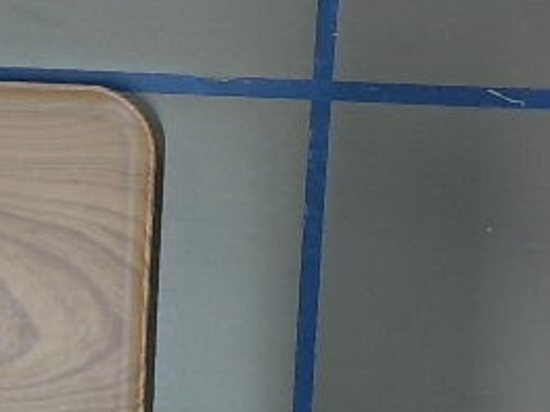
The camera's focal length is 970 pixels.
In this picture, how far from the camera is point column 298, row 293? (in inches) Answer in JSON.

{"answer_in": 19.7}

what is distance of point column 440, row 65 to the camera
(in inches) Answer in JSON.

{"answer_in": 19.3}

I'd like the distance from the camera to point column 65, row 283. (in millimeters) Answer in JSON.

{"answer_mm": 492}

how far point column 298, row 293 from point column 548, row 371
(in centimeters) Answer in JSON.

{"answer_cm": 13.4}

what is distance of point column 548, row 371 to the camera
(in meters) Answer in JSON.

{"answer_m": 0.512}

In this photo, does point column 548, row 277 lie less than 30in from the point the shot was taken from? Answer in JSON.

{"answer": true}

